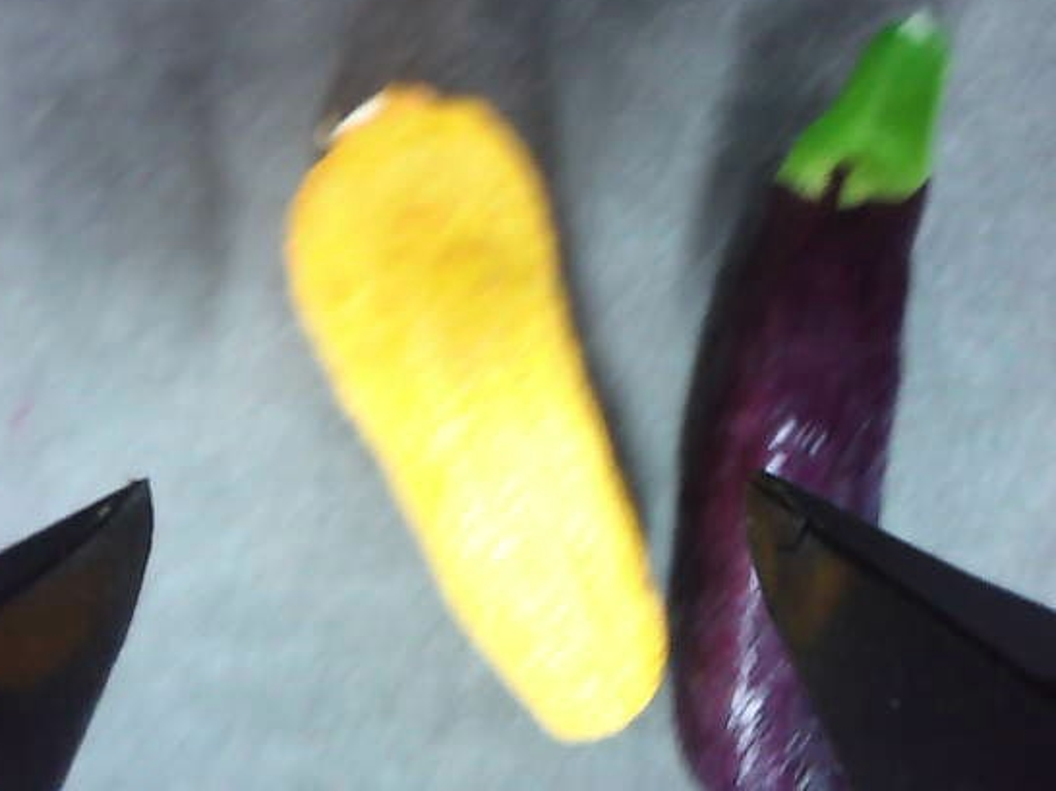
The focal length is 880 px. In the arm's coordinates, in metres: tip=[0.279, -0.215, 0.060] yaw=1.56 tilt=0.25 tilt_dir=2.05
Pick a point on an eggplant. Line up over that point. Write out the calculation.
Eggplant: at (799, 354)
Where the gripper would land: (431, 467)
Gap right in the picture ≈ 0.074 m
Gap up in the picture ≈ 0.012 m
Picture right, in the arm's axes = (cos(yaw), sin(yaw)) = (cos(1.56), sin(1.56)) = (0.011, 1.000)
Picture up, in the arm's axes = (-sin(yaw), cos(yaw)) = (-1.000, 0.011)
Move = gap right · picture right + gap up · picture up = 0.074 · (0.011, 1.000) + 0.012 · (-1.000, 0.011) = (-0.011, 0.074) m
Goal = tip + move = (0.279, -0.215) + (-0.011, 0.074) = (0.268, -0.141) m
Length of the move = √((-0.011)² + 0.074²) = 0.075 m
Lined up before the move (within 0.02 m)? 0.075 ≥ 0.02, so no
